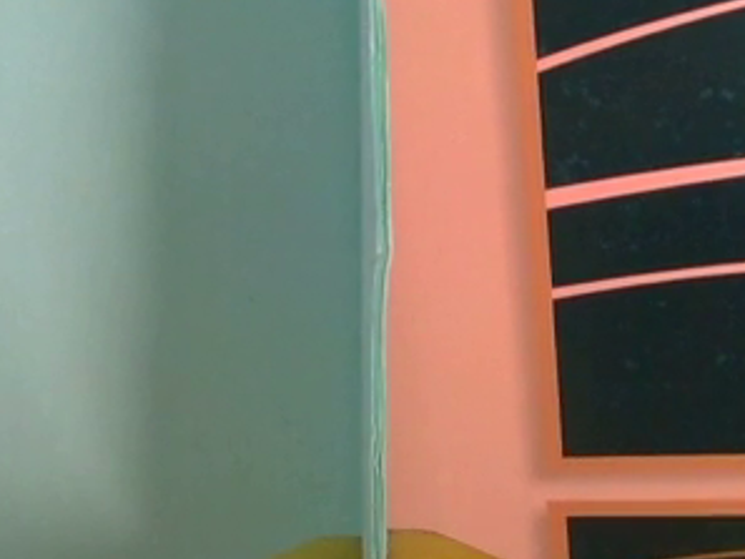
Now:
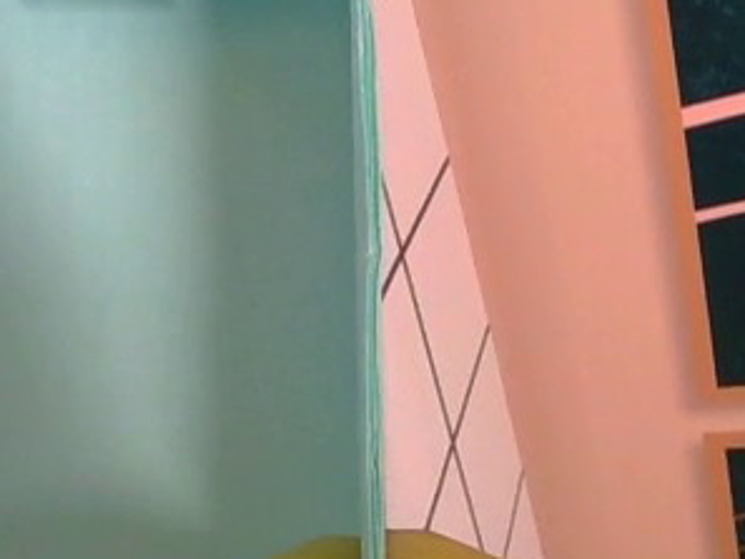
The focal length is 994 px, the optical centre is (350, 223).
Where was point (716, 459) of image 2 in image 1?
[557, 527]
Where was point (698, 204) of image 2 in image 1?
[555, 281]
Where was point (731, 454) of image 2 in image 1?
[571, 523]
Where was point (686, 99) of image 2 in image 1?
[550, 181]
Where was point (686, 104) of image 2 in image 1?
[549, 186]
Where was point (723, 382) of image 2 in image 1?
[568, 453]
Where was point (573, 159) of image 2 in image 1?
[440, 231]
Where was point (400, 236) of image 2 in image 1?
hidden
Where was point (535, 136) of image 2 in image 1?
[406, 206]
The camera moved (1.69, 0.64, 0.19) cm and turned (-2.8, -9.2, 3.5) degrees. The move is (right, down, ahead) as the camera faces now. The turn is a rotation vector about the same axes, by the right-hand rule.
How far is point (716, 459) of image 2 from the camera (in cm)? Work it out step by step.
Same point in image 1: (557, 527)
Lens distortion: small
Without the rotation = (557, 527) rotated by (2.8, 9.2, -3.5) degrees = (744, 470)
Shift in x = 744 - 716 = 28 px
Pixels from centre = 744 - 350 = 394 px
Depth = (focal length · move right - pixels from centre · move ahead) / shift = (994 · 1.69 - 394 · 0.19) / 28 = (1679.86 - 74.86) / 28 = 1605 / 28 = 57.3 cm
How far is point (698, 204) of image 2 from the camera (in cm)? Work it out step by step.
Same point in image 1: (555, 281)
Lens distortion: small
Without the rotation = (555, 281) rotated by (2.8, 9.2, -3.5) degrees = (730, 216)
Shift in x = 730 - 698 = 32 px
Pixels from centre = 730 - 350 = 380 px
Depth = (focal length · move right - pixels from centre · move ahead) / shift = (994 · 1.69 - 380 · 0.19) / 32 = (1679.86 - 72.2) / 32 = 1607.66 / 32 = 50.2 cm
